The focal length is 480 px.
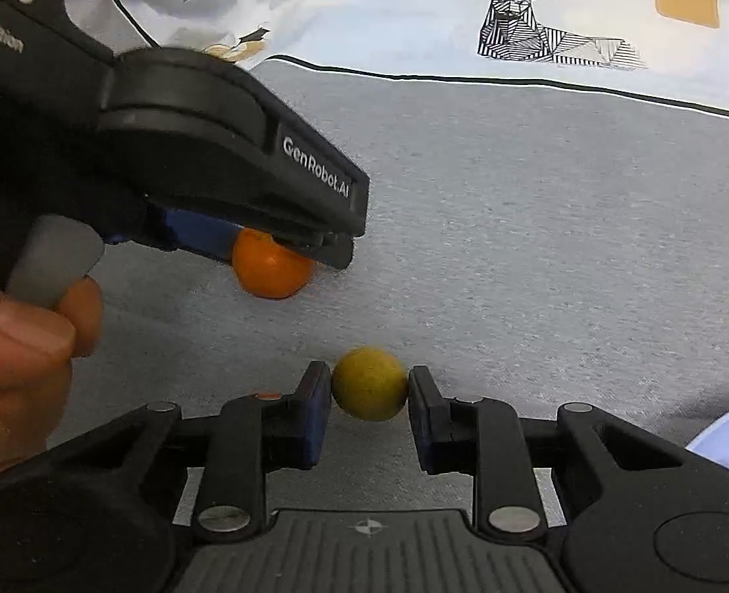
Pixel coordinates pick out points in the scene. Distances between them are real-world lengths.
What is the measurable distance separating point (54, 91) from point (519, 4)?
0.383 metres

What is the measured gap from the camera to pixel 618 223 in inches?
9.00

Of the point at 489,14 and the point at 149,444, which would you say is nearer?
the point at 149,444

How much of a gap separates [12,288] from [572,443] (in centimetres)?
12.5

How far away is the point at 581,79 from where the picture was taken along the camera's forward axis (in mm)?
288

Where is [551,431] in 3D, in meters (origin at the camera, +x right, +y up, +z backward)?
(0.037, -0.027, -0.091)

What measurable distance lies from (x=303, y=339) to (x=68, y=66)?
16.2 centimetres

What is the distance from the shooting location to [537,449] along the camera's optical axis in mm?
90

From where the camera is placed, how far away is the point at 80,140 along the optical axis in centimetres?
8.7

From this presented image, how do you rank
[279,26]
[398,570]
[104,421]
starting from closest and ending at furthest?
[398,570]
[104,421]
[279,26]

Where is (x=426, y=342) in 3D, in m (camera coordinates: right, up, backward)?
(0.027, -0.020, -0.214)

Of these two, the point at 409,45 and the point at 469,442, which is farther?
the point at 409,45

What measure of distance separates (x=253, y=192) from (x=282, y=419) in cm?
5.6

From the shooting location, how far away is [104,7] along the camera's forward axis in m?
0.269

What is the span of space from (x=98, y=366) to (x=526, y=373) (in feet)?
0.679

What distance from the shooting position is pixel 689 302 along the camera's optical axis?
200 millimetres

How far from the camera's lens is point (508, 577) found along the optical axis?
0.161ft

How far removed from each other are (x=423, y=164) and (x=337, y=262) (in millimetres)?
87

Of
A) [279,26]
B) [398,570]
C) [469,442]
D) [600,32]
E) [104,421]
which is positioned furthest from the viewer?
[279,26]

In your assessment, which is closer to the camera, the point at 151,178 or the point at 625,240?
the point at 151,178

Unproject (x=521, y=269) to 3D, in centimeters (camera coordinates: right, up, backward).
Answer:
(7.4, 1.2, -22.5)

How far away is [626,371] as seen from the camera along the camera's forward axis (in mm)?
191

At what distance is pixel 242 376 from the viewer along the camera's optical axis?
21.6 centimetres
